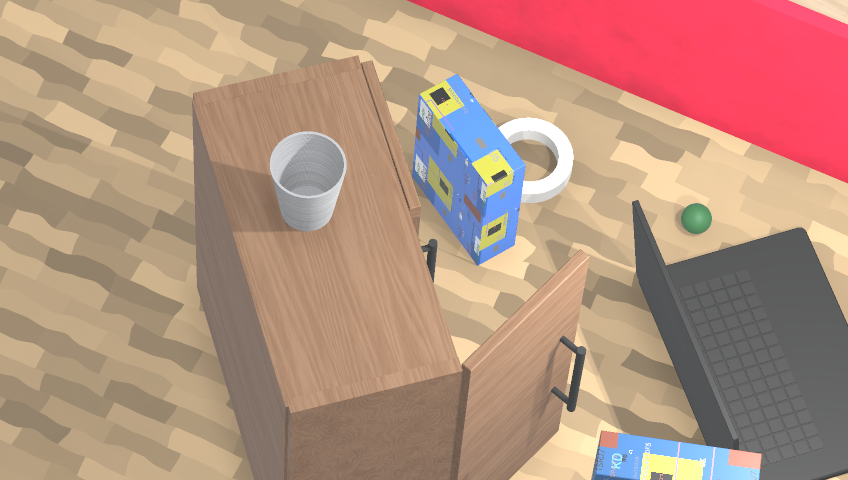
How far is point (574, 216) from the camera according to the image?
457.8 centimetres

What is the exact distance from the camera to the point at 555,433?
174.26 inches

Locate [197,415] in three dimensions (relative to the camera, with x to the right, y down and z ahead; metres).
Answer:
(-0.281, 0.218, 4.420)

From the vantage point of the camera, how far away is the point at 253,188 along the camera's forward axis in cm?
404.6

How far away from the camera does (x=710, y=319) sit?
450.1cm

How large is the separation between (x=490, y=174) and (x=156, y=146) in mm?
491

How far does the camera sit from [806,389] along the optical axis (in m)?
4.461

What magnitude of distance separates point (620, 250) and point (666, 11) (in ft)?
1.040

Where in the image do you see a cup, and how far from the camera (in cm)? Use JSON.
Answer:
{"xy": [307, 178], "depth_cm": 403.5}

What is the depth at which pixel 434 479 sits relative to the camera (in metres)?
4.188

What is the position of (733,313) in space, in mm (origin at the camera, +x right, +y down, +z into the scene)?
(392, 93, 4507)

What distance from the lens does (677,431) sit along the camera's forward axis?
174.75 inches

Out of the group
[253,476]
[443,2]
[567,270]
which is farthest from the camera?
[443,2]

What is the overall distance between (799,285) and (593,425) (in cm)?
33.2

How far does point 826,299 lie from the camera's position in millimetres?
4523

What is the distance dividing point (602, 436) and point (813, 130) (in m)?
0.640

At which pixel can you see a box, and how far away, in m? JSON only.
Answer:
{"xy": [467, 169], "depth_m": 4.388}

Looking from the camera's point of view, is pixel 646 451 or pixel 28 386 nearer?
pixel 646 451

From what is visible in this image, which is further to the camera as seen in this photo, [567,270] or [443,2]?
[443,2]
